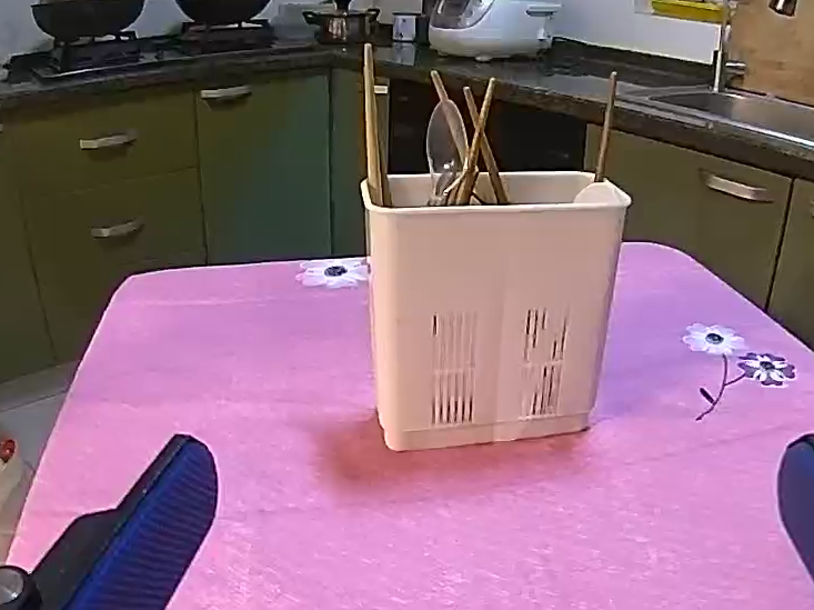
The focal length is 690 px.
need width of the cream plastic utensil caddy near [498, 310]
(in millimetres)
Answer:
137
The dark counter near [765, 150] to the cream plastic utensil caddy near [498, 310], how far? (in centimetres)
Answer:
74.4
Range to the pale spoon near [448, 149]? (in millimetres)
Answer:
382
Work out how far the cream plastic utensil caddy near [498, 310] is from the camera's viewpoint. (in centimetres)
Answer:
37.9
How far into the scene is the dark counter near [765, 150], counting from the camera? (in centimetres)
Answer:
97.3
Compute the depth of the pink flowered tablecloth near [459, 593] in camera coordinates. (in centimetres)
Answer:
30.6
